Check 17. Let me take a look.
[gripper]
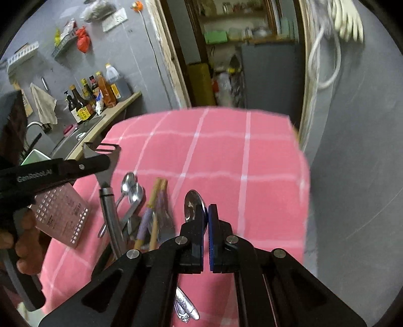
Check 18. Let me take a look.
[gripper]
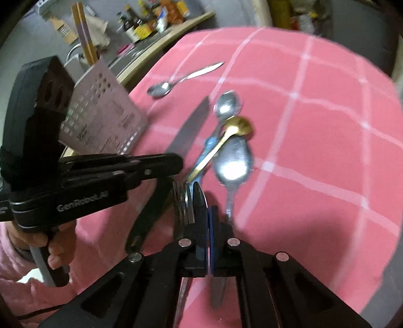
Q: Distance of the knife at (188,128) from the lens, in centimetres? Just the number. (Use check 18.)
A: 20.6
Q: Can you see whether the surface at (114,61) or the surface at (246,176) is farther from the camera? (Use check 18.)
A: surface at (114,61)
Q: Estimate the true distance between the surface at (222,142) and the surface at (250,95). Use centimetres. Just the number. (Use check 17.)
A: 93.1
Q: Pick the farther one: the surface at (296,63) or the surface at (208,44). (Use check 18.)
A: surface at (208,44)
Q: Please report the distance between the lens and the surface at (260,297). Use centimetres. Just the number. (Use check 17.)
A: 4.0
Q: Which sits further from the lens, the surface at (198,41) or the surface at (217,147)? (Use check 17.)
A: surface at (198,41)
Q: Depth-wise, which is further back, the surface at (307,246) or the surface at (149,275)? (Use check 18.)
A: surface at (307,246)
